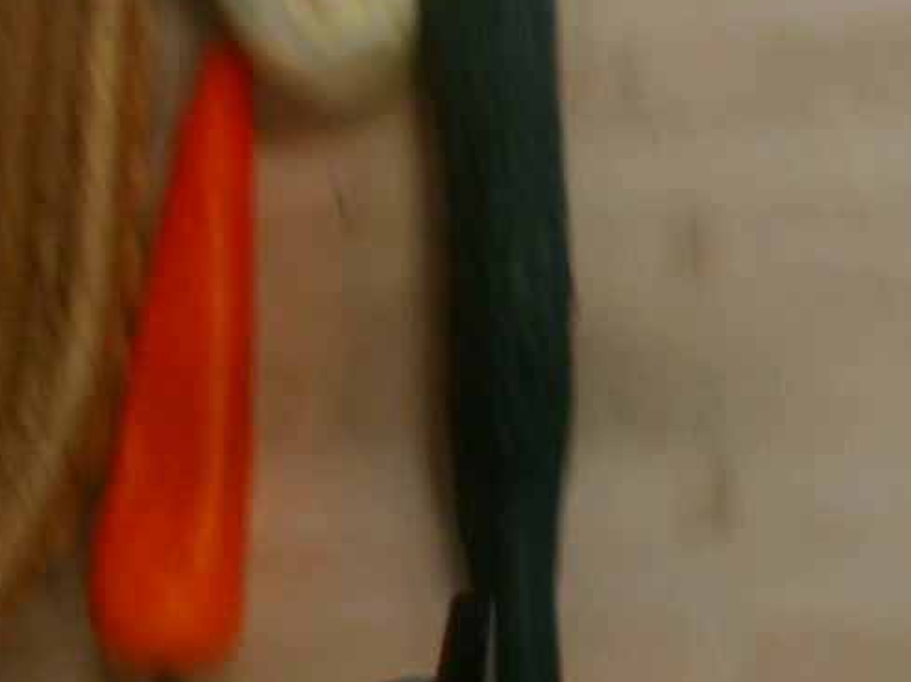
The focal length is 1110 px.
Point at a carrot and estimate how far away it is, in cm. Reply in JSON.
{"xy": [182, 462], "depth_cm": 32.3}
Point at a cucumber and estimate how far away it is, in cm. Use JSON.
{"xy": [507, 352], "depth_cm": 32.1}
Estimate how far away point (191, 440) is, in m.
0.324
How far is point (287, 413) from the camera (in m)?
0.350
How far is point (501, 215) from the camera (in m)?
0.319
